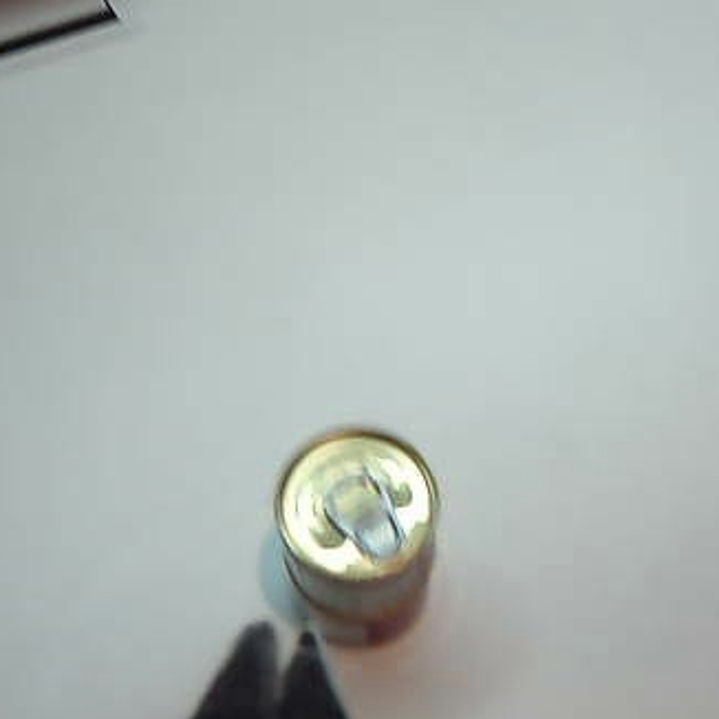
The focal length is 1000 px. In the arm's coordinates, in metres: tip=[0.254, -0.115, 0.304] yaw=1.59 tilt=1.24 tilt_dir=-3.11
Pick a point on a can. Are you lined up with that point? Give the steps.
Can: pixel (358, 497)
Going straight down, the gripper lands: below the image
Error right in the image ≈ -0.007 m
Error up in the image ≈ 0.128 m
Image right, in the arm's axes = (cos(yaw), sin(yaw)) = (cos(1.59), sin(1.59)) = (-0.019, 1.000)
Image up, in the arm's axes = (-sin(yaw), cos(yaw)) = (-1.000, -0.019)
Move = error right × image right + error up × image up = -0.007 × (-0.019, 1.000) + 0.128 × (-1.000, -0.019) = (-0.128, -0.009) m
New position = tip + move = (0.254, -0.115) + (-0.128, -0.009) = (0.126, -0.124) m
Distance to move = √((-0.128)² + (-0.009)²) = 0.128 m
Lined up (within 0.02 m)? 0.128 ≥ 0.02, so no
